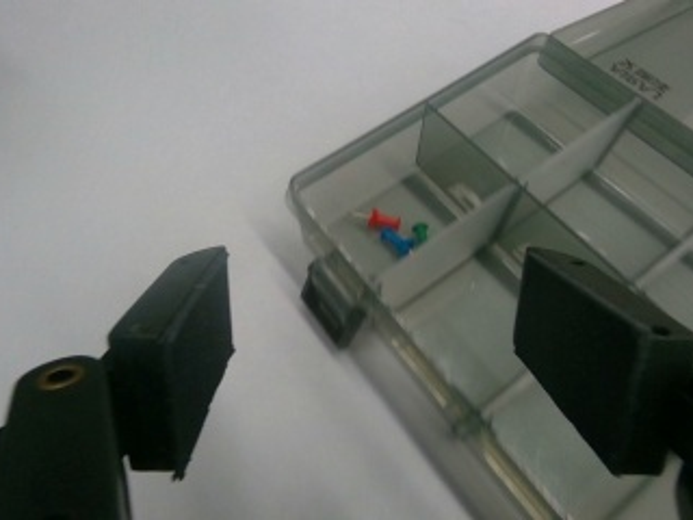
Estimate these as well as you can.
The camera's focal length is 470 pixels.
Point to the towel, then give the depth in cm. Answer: can't see any towel
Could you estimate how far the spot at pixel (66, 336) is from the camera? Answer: 18.1 cm
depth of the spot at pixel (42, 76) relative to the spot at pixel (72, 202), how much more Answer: 3.7 cm
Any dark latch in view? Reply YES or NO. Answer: YES
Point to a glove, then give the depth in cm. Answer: no glove in this image
